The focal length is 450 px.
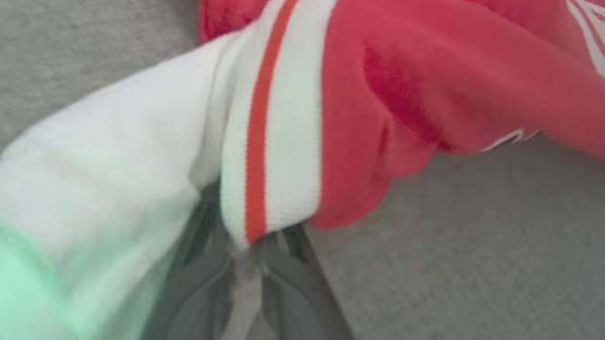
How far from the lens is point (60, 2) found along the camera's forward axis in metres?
0.108

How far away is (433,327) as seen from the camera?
5.18 inches

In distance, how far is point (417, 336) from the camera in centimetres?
12.9

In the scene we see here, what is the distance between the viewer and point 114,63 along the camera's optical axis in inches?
4.25

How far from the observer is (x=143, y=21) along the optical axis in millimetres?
117

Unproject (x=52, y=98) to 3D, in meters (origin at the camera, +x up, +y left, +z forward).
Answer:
(0.016, 0.058, 0.099)

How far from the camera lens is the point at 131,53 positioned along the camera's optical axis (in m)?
0.112

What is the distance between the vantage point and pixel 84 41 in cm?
10.7

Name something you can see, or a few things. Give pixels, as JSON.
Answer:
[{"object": "cuff", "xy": [274, 106]}]

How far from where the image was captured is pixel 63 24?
0.348 feet
